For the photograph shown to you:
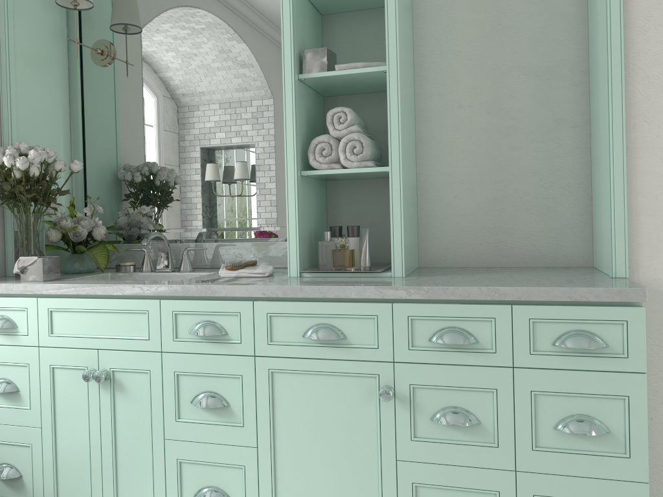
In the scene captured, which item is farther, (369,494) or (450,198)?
(450,198)

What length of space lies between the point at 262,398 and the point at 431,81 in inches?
63.3

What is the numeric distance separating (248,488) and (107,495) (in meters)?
0.65

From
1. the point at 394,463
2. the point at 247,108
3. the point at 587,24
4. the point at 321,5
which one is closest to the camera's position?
the point at 394,463

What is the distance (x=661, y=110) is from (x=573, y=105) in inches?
19.5

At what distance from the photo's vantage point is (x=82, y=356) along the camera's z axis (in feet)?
7.89

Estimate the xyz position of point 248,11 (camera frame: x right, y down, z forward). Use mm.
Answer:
(-423, -1090, 2942)

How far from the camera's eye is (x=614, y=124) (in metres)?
2.09

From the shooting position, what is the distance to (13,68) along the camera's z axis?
2861 millimetres

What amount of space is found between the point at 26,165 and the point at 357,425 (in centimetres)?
182

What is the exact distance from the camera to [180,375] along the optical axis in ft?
7.49

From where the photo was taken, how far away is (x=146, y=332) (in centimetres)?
232

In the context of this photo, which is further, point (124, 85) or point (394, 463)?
point (124, 85)

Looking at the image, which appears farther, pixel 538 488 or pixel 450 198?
pixel 450 198

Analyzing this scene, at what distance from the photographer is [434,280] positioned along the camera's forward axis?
2176 mm

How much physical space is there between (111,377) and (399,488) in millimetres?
1235

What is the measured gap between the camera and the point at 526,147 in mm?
2588

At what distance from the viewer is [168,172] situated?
10.1 feet

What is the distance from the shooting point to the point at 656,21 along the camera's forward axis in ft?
6.77

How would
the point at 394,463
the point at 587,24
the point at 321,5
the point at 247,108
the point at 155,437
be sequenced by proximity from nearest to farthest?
the point at 394,463 < the point at 155,437 < the point at 587,24 < the point at 321,5 < the point at 247,108

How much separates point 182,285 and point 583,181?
5.81 ft

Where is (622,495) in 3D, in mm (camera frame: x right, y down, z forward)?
(936, 872, 1846)

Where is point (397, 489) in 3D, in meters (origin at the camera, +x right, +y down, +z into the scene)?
(0.24, 0.95, 2.05)
